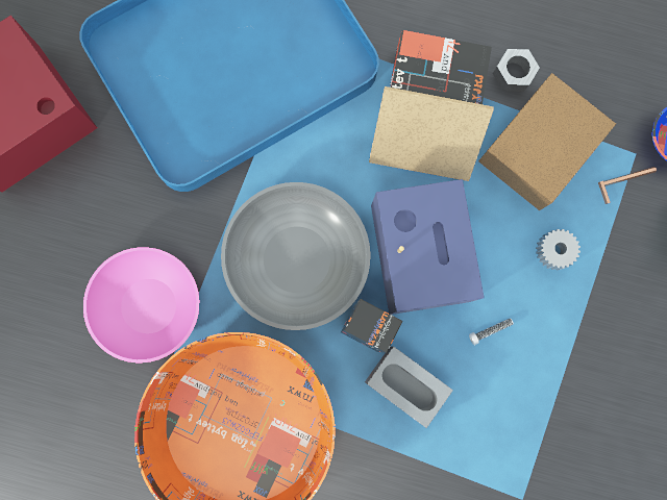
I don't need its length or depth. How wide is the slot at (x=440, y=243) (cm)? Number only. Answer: 1.0
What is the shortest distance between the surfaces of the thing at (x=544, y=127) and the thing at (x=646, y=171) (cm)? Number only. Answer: 2.8
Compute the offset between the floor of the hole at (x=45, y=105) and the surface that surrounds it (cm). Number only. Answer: 1.0
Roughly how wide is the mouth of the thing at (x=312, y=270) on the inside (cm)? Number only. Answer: 13.7
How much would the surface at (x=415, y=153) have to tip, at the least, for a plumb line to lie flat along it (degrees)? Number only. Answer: 37
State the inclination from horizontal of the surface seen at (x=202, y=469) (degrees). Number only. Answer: 0
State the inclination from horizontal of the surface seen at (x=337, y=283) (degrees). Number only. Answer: 27
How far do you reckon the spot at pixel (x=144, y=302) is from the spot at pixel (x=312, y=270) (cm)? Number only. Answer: 17.2
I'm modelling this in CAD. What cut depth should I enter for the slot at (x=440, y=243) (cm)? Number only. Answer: 0.7
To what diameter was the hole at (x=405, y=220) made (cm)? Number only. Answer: 2.1
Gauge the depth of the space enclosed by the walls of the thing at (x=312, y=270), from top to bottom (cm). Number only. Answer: 3.6
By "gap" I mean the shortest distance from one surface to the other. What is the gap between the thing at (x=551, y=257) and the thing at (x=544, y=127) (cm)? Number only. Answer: 2.4
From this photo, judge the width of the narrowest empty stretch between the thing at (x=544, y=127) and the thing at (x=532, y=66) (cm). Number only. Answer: 1.0
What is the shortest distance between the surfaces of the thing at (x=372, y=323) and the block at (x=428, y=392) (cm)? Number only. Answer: 0.7
